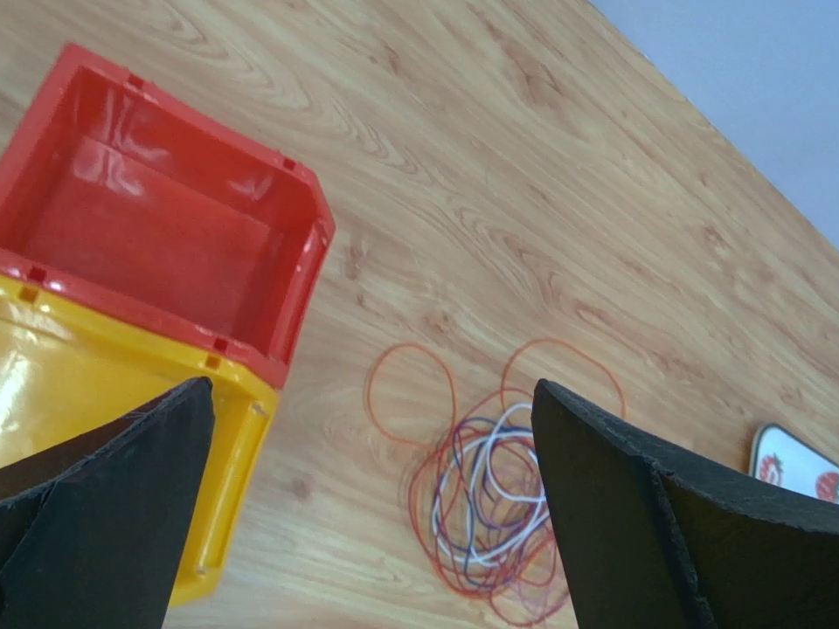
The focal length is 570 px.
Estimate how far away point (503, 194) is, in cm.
51.8
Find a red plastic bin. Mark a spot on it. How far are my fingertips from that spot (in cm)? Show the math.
Where the fingertips would meet: pixel (372, 392), depth ≈ 14.9 cm
Red plastic bin: pixel (143, 212), depth ≈ 35.6 cm
Forward = object depth - fingertip depth = 35.6 - 14.9 = 20.7 cm
Right of the fingertips ≈ -14.5 cm
Down from the fingertips ≈ -8.6 cm
Straight-line distance = sqrt(forward^2 + right^2 + down^2) = sqrt(20.7^2 + (-14.5)^2 + (-8.6)^2) = 26.7 cm
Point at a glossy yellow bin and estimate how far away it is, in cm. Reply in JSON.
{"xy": [19, 369], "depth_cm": 31.3}
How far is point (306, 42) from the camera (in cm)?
43.7
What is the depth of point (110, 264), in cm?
34.3
